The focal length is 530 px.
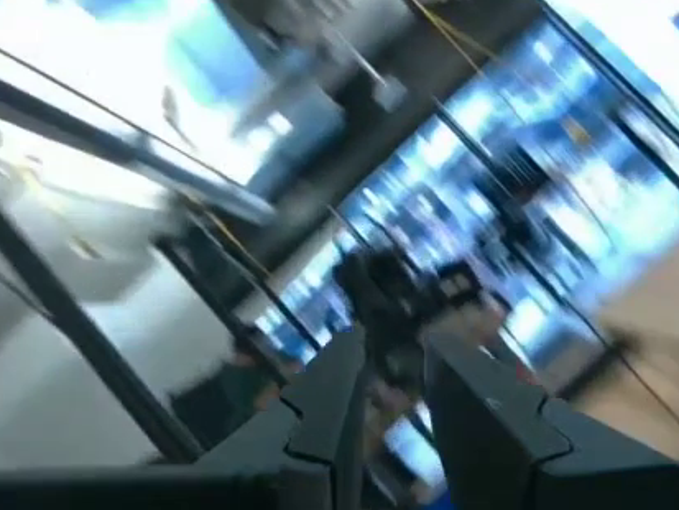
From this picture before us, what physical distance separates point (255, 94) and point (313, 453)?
4.211 meters

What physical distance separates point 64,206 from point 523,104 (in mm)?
3387

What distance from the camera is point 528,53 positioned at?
4.172 meters

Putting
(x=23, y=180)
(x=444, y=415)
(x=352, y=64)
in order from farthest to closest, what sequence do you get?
(x=352, y=64)
(x=23, y=180)
(x=444, y=415)

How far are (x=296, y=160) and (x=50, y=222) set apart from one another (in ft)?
6.550

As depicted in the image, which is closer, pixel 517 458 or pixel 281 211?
pixel 517 458

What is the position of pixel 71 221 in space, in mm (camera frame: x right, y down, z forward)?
(-1685, -212, 3414)

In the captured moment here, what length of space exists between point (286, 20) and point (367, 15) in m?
0.819

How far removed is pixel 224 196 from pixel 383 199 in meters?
1.322

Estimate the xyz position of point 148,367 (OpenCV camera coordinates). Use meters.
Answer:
(-1.403, 0.830, 3.978)

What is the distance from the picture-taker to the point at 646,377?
2.041 feet

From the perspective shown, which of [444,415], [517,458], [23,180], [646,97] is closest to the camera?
[517,458]

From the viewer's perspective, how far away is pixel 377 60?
4.443 metres

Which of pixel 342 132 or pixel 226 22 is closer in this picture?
pixel 226 22

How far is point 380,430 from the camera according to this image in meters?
1.791

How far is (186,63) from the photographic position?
352.2cm

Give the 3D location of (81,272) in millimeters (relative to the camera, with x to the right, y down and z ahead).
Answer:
(-1735, 116, 3646)

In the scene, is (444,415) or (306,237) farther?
(306,237)

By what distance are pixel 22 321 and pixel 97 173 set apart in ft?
4.739

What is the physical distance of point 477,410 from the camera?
0.078 metres

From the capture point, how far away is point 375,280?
2.327 ft

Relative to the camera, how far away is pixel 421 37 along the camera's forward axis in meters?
4.361

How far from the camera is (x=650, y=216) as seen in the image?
3.959 meters
